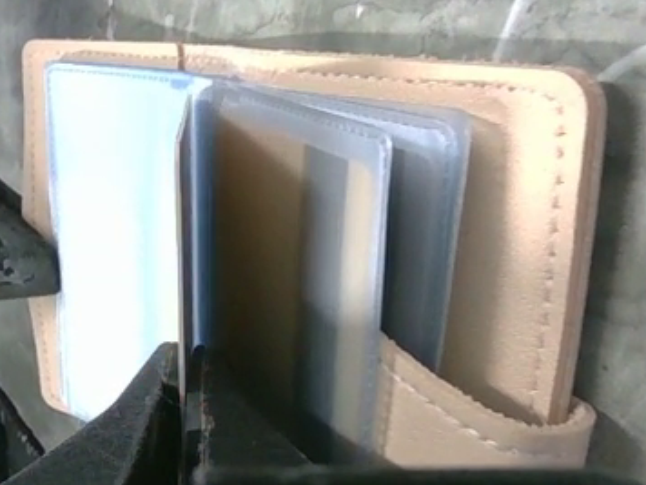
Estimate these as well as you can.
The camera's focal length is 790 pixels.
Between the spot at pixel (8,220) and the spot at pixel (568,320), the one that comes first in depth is the spot at pixel (568,320).
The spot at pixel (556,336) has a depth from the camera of 4 inches.
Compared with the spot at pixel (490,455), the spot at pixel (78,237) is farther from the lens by 4 inches.
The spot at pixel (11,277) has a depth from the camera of 8 inches.
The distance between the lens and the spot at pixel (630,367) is 4 inches.
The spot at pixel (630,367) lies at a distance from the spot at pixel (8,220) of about 6 inches.
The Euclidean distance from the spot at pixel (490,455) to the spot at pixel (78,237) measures 5 inches.
